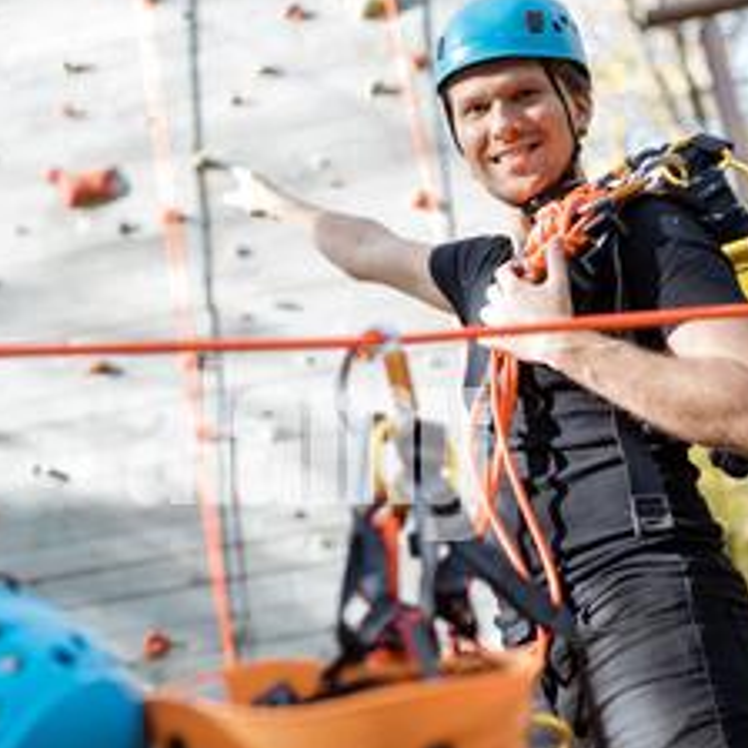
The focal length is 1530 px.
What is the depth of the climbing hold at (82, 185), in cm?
399.0
